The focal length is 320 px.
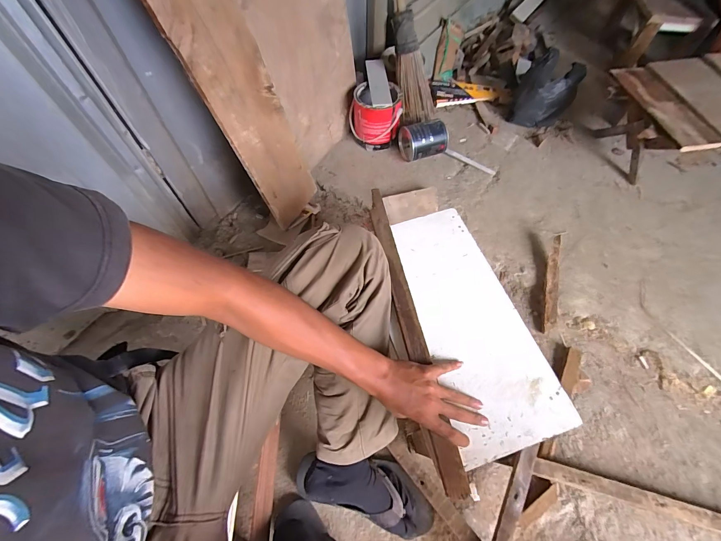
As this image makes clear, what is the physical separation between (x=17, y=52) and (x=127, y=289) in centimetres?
56.9

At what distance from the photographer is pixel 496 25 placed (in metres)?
1.451

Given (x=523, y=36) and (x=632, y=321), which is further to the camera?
(x=523, y=36)

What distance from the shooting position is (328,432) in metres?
0.530

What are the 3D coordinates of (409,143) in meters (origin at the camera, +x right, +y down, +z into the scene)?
(0.158, -0.410, 1.034)

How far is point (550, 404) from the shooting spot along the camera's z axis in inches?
18.71

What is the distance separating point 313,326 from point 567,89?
117.0 centimetres

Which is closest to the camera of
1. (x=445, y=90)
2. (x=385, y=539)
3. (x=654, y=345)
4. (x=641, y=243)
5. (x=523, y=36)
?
(x=385, y=539)

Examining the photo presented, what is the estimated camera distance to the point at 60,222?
0.709 ft

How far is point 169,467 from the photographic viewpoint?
36.8cm

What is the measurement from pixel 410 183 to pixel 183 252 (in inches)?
32.58

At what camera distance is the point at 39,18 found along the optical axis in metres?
0.508

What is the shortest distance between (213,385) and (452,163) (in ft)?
3.129

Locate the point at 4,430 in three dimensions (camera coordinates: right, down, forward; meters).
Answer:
(-0.227, 0.102, 0.204)

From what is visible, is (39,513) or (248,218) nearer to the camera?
(39,513)

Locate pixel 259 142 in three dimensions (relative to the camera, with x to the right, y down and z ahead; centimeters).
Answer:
(-24.1, -30.7, 76.4)

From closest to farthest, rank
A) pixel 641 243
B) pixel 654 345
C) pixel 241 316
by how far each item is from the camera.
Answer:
1. pixel 241 316
2. pixel 654 345
3. pixel 641 243

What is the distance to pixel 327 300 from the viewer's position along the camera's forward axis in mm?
447

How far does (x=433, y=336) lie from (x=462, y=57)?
1.269m

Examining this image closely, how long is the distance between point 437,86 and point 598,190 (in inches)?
26.31

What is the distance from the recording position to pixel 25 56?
20.35 inches

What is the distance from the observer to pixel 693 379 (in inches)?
29.16

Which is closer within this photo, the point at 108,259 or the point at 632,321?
the point at 108,259
